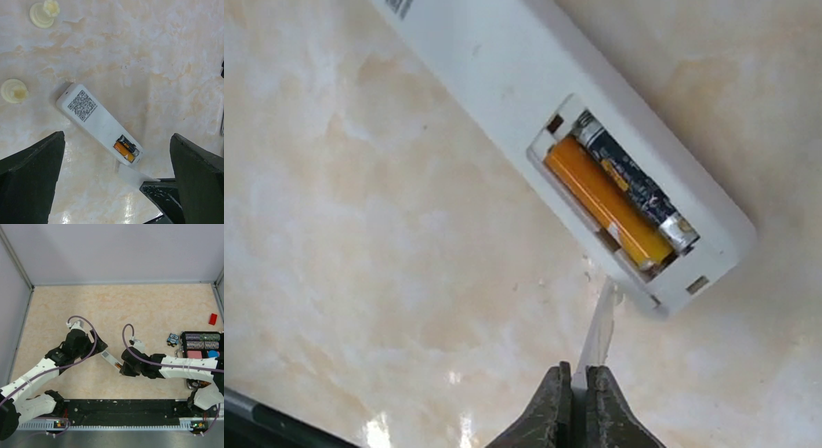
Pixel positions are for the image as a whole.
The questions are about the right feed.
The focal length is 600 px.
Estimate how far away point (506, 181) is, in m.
0.199
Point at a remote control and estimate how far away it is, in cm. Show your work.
Position in the image: (496, 60)
Edge pixels: (500, 148), (603, 57)
Apparent size = √((603 - 500)² + (148 - 57)²) = 137 px
Physical size ≈ 3.8 cm
Depth = focal length · physical size / apparent size = 600 · 3.8 / 137 = 16.6 cm
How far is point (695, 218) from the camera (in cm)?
15.0
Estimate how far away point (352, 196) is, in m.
0.236
